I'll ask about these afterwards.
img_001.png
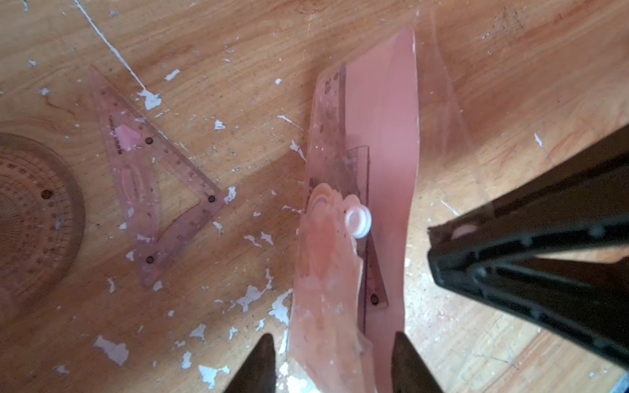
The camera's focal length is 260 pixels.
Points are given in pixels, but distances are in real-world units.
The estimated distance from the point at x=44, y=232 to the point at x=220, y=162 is 4 inches.
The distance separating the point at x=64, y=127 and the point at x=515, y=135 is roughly 13 inches.
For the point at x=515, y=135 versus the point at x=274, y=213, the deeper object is the point at x=515, y=135.
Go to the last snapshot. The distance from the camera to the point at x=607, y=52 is 9 inches.
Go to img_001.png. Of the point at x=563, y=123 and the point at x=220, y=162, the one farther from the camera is the point at x=563, y=123.
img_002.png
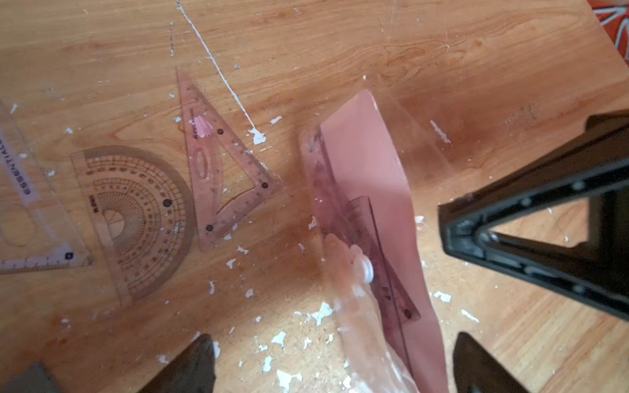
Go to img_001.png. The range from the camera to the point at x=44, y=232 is 6 inches.
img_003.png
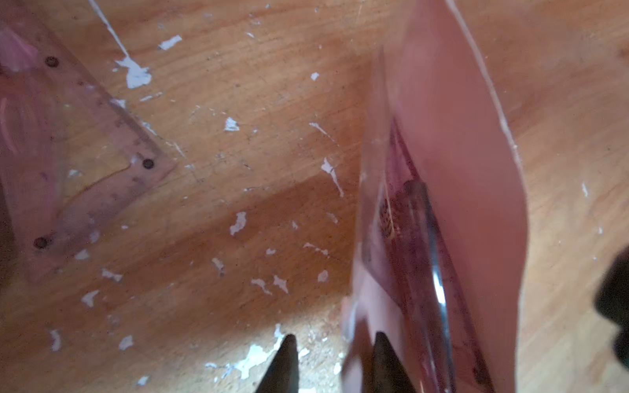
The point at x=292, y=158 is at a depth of 5 inches.
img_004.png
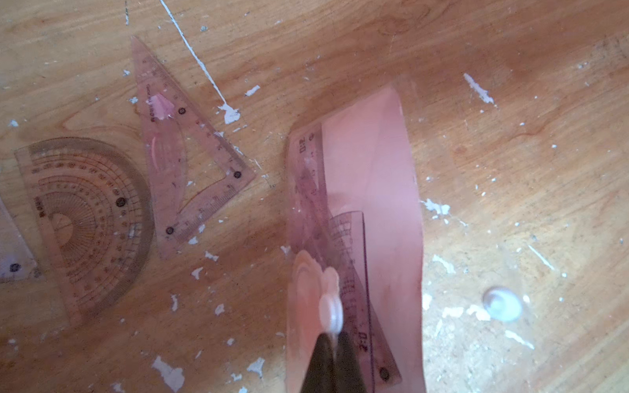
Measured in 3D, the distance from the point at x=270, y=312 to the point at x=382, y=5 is 8 inches.
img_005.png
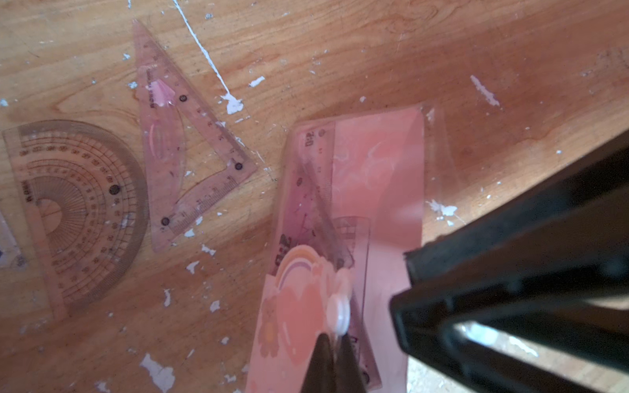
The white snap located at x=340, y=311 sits 4 inches from the camera.
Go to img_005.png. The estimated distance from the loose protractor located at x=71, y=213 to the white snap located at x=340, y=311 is 6 inches.
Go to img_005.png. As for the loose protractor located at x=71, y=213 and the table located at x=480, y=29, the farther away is the table.
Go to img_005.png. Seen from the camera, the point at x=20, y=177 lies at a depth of 6 inches.
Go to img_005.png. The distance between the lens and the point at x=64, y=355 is 5 inches.
